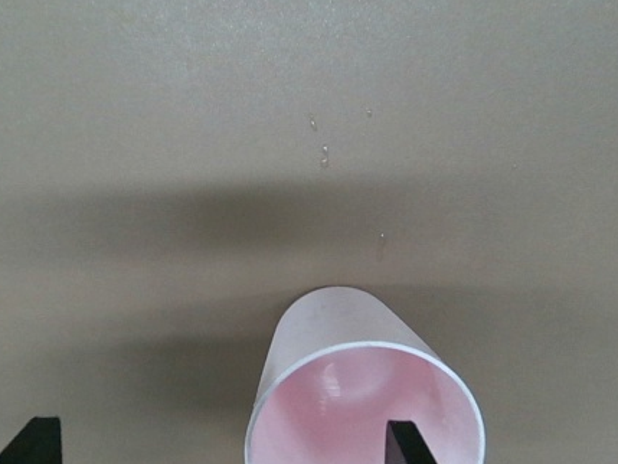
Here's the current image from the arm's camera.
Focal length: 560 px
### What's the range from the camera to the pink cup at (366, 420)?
24.7cm

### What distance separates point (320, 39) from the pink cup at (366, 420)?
16.2cm

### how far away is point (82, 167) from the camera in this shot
22.6cm

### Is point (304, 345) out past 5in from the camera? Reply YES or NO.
YES

